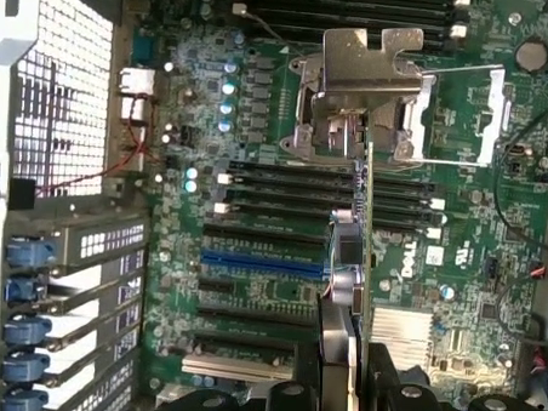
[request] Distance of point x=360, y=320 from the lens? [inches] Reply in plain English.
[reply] The distance from the camera to point x=360, y=320 is 6 inches.
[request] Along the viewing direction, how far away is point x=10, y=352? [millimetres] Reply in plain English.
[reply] The camera is separated from point x=10, y=352 by 246 millimetres.
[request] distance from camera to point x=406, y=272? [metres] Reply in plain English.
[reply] Point x=406, y=272 has a depth from the camera of 0.34 metres.
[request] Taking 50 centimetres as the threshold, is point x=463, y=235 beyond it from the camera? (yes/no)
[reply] no
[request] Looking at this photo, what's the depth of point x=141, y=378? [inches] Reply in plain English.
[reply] Point x=141, y=378 sits 15 inches from the camera.
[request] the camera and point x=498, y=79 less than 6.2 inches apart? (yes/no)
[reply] no
